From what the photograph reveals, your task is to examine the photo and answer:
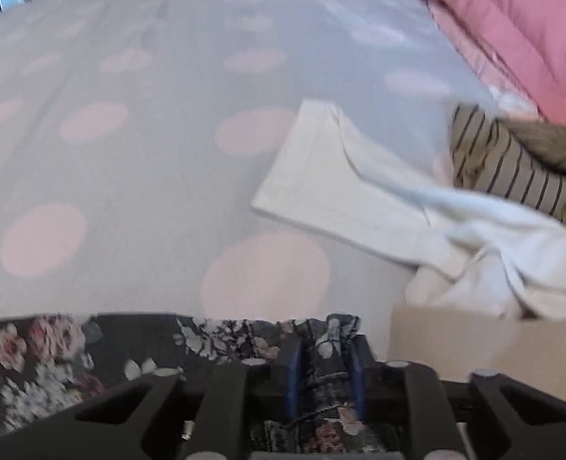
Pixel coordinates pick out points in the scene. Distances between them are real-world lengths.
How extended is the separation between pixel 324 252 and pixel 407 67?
0.292 m

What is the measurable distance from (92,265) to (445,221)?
223 mm

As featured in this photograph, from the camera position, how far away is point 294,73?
0.405 meters

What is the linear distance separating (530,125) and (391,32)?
0.281 metres

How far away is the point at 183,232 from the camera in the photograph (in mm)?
254

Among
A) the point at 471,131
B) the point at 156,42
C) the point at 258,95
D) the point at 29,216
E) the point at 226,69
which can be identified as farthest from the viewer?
the point at 156,42

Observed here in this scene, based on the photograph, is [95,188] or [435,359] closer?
[435,359]

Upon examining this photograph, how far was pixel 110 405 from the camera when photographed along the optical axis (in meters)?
0.075

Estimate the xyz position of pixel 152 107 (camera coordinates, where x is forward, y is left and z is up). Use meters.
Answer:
(0.368, 0.127, 0.117)

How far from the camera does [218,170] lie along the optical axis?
29.4cm

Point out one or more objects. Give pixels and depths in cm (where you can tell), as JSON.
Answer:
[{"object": "white garment", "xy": [362, 187], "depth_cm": 27.2}, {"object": "dotted bedspread", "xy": [117, 100], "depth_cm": 38.6}, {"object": "floral garment", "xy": [36, 355]}]

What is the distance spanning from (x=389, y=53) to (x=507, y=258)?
0.339 metres

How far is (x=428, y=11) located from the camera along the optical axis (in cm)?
60.3

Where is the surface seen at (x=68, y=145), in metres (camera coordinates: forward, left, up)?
(0.333, 0.198, 0.078)

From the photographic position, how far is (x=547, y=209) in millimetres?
232

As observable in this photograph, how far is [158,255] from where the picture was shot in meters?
0.242

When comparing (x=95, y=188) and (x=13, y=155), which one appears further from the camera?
(x=13, y=155)

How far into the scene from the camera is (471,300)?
0.185m
